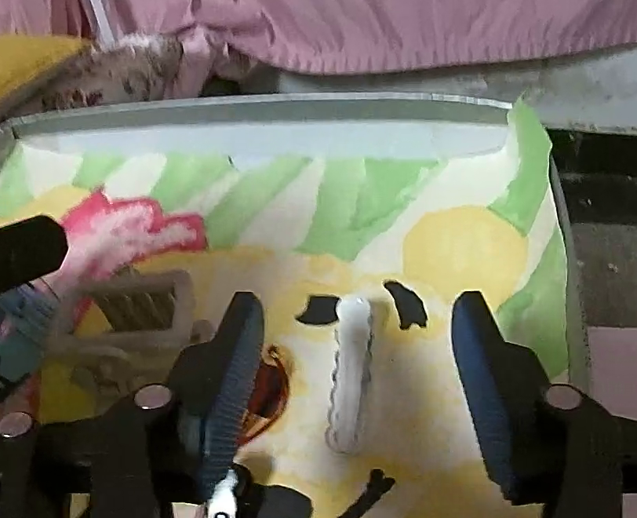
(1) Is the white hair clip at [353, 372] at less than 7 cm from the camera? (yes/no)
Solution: no
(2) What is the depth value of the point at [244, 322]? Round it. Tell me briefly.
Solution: Depth: 10 cm.
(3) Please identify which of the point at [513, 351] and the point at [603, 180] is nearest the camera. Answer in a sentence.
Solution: The nearer one is the point at [513, 351].
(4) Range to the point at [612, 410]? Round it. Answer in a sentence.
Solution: Its depth is about 13 cm.
